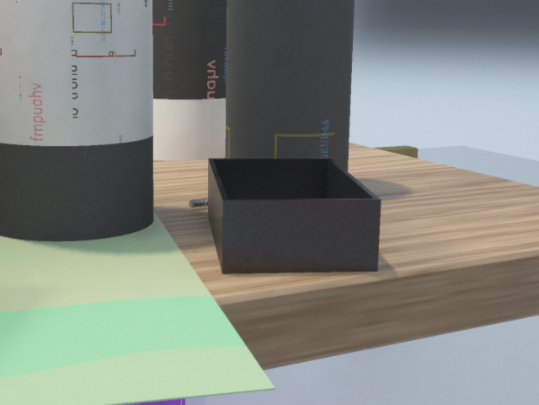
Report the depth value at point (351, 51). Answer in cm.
46 cm.
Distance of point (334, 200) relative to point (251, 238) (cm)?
3 cm.
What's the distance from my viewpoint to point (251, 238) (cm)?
32 cm.
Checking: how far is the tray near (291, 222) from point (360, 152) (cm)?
31 cm.
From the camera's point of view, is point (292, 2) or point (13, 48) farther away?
Point (292, 2).
